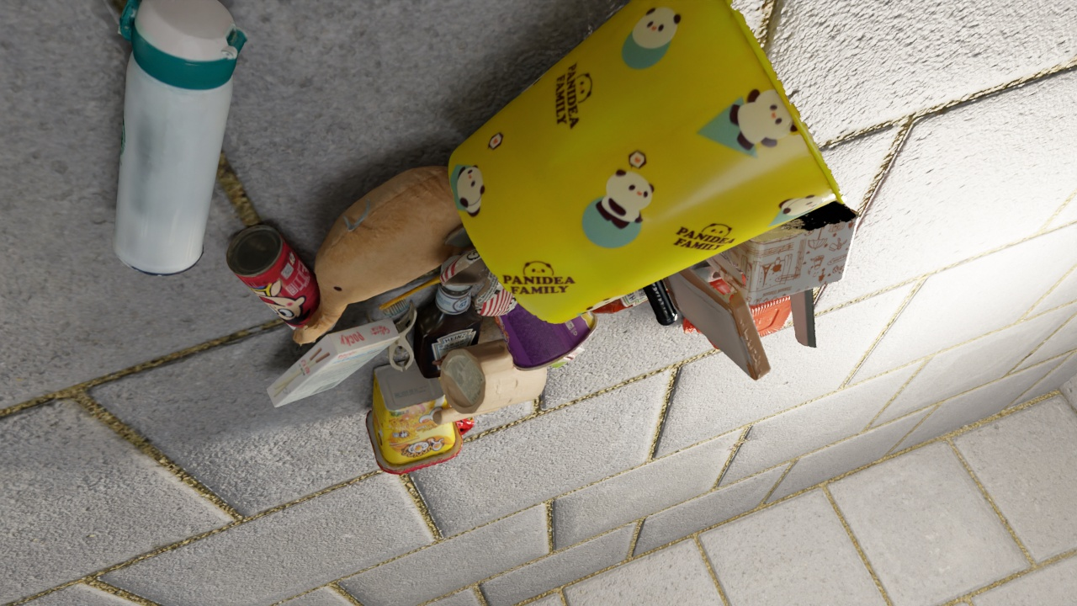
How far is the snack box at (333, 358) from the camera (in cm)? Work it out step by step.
Opposite edges: (273, 405), (389, 319)
Actual size ≈ 16.0 cm
Size in pixels = √((389 - 273)² + (405 - 319)²) = 144 px
Focal length ≈ 770 px
Distance from the camera = focal length · actual size / size in pixels = 770 · 16.0 / 144 = 85.6 cm
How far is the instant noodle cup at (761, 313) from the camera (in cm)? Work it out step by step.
Opposite edges: (683, 318), (789, 318)
Actual size ≈ 15.4 cm
Size in pixels = 789 - 683 = 106 px
Distance from the camera = focal length · actual size / size in pixels = 770 · 15.4 / 106 = 111.9 cm
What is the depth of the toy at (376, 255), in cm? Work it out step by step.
Opposite edges: (445, 167), (296, 343)
Actual size ≈ 21.1 cm
Size in pixels = √((445 - 296)² + (343 - 167)²) = 231 px
Distance from the camera = focal length · actual size / size in pixels = 770 · 21.1 / 231 = 70.3 cm
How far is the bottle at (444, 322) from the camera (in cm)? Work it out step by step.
Opposite edges: (472, 250), (431, 378)
Actual size ≈ 15.7 cm
Size in pixels = √((472 - 431)² + (378 - 250)²) = 134 px
Distance from the camera = focal length · actual size / size in pixels = 770 · 15.7 / 134 = 90.2 cm
